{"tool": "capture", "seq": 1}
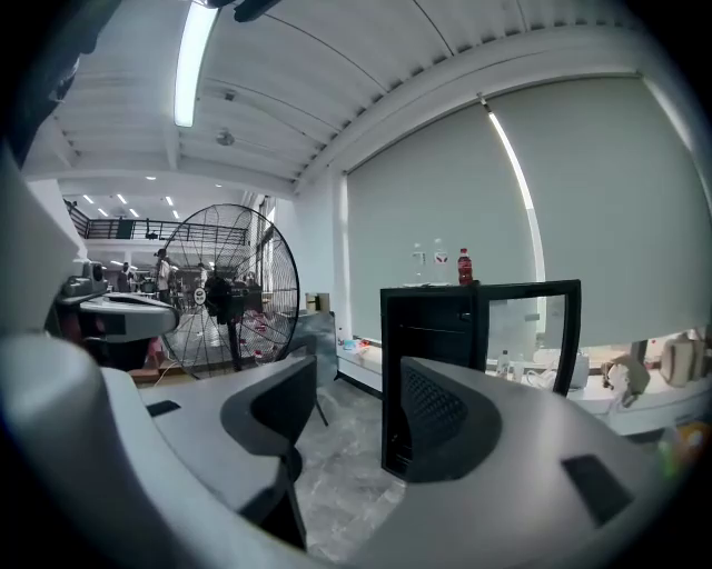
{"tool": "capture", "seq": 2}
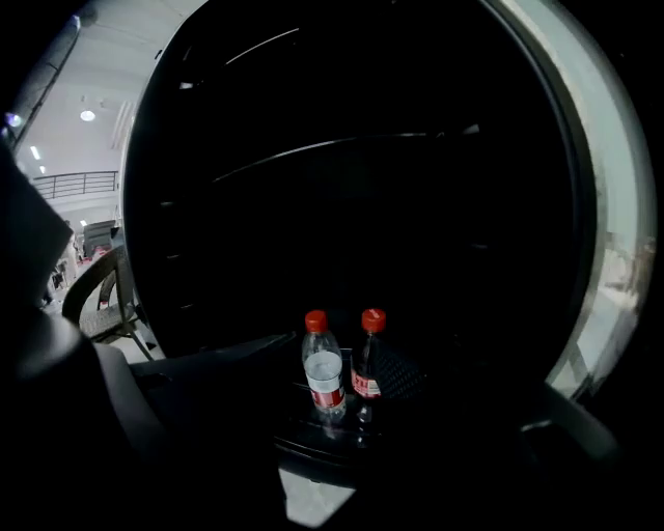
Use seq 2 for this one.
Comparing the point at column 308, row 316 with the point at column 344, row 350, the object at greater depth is the point at column 344, row 350.
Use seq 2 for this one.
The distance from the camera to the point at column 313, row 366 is 0.22 meters.
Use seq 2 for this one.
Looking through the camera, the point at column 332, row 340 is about 0.23 meters away.
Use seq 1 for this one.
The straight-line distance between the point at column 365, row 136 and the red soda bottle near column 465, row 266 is 1.88 meters.
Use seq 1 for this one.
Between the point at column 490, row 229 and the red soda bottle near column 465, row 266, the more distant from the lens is the point at column 490, row 229.
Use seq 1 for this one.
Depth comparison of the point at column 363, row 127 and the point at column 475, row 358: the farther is the point at column 363, row 127.
